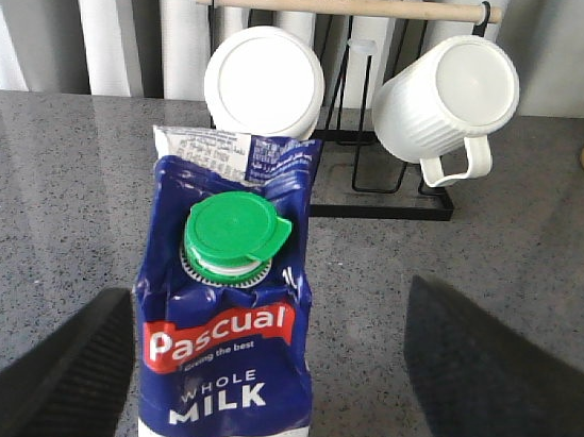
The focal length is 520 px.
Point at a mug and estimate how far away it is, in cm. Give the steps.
Location: (456, 95)
Edges: (397, 156), (515, 70)
Size in pixels = √((515 - 397)² + (156 - 70)²) = 146 px
Real size ≈ 11.0 cm
Distance from the camera = focal length × real size / size in pixels = 520 × 11.0 / 146 = 39.2 cm
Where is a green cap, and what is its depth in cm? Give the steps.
Location: (236, 232)
Edges: (198, 273), (261, 197)
Size in pixels = √((261 - 198)² + (273 - 197)²) = 99 px
Real size ≈ 3.2 cm
Distance from the camera = focal length × real size / size in pixels = 520 × 3.2 / 99 = 16.8 cm
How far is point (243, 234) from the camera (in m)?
0.166
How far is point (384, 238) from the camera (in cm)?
45.1
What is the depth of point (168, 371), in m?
0.170
